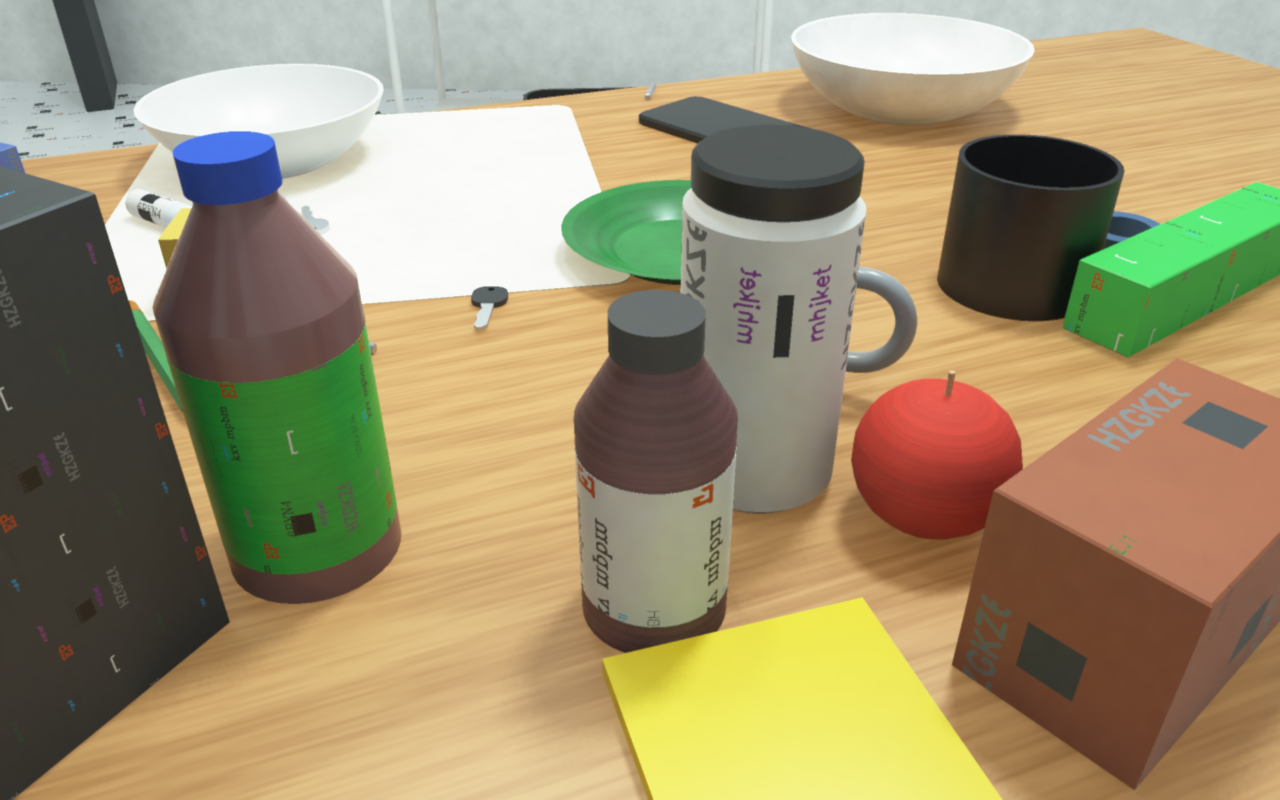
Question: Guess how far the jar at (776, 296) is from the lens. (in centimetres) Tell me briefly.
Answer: Roughly 35.7 cm from the viewpoint.

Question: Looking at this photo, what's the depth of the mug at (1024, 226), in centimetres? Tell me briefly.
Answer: Depth: 52.7 cm.

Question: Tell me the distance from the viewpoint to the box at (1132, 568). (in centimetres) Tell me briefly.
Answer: 28.0 cm, roughly.

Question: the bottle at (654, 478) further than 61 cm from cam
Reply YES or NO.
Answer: NO

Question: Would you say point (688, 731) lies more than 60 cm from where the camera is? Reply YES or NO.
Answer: NO

